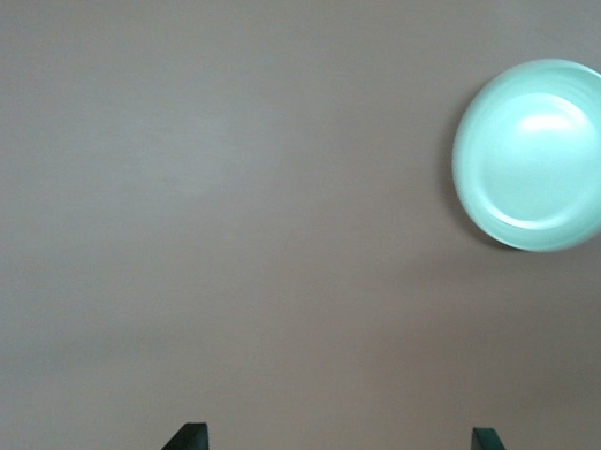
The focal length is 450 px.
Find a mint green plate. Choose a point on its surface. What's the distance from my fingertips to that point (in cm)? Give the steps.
Where the fingertips would meet: pixel (340, 449), depth ≈ 16.4 cm
Mint green plate: pixel (547, 152), depth ≈ 50.5 cm
Forward = object depth - fingertip depth = 50.5 - 16.4 = 34.1 cm
Right of the fingertips ≈ 21.3 cm
Down from the fingertips ≈ -20.8 cm
Straight-line distance = √(forward² + right² + down²) = √(34.1² + 21.3² + (-20.8)²) = 45.3 cm
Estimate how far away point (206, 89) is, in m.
0.473
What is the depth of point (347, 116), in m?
0.487
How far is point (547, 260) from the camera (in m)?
0.540
